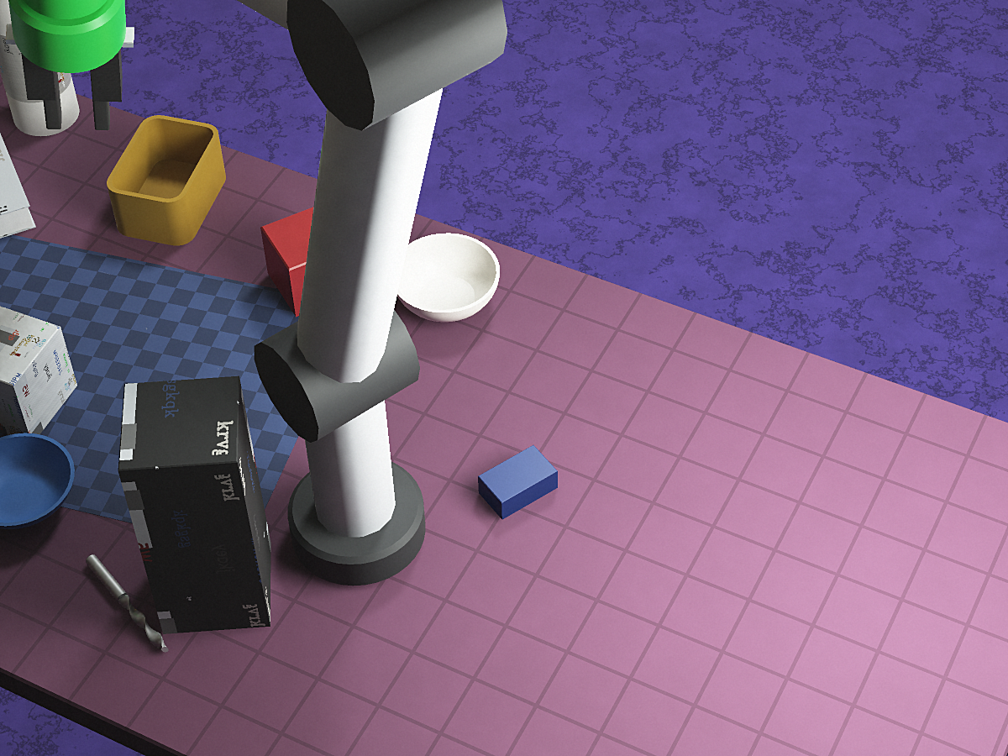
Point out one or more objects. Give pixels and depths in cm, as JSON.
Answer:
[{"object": "bowl", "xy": [448, 277], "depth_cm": 163.9}]

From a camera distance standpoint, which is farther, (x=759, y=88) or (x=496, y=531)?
(x=759, y=88)

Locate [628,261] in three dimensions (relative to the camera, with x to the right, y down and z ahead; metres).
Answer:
(0.184, -0.172, 2.885)

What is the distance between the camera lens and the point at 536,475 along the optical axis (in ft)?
4.849

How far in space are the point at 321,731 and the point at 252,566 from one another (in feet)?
0.409

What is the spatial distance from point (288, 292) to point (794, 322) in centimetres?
133.2

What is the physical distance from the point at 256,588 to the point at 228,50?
1981 millimetres

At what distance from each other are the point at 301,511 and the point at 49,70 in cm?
38.0

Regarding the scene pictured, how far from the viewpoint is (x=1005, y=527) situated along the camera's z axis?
146.4 centimetres

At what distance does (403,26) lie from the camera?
3.148ft

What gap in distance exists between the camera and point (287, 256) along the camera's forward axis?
158.4 cm

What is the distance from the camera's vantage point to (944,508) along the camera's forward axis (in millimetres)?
1477

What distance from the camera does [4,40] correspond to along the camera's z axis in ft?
5.540

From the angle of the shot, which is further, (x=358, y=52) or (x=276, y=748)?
(x=276, y=748)

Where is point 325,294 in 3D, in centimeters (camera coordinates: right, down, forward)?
(-10.9, -5.1, 119.5)

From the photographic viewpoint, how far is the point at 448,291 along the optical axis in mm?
1629

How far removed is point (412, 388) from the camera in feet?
5.137

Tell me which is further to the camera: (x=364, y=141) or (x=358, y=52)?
(x=364, y=141)
